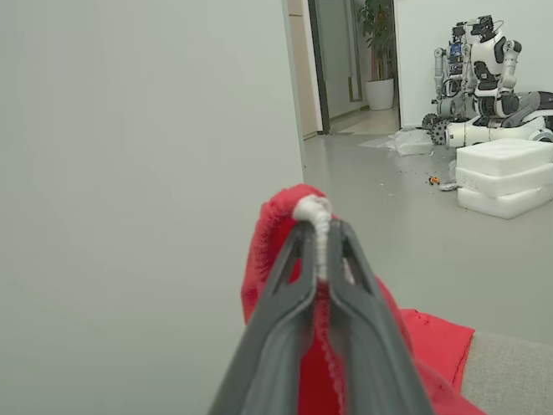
pixel (545,289) distance from lens: 1.30 metres
pixel (126,374) distance from lens: 0.72 metres
pixel (197,339) distance from lens: 0.85 metres
pixel (380,60) distance from lens: 4.93 metres
pixel (222,159) distance from lens: 0.86 metres
pixel (224,258) distance from lens: 0.89 metres
range pixel (380,60) to pixel (545,289): 4.21 metres
camera range to pixel (494,130): 2.50 metres
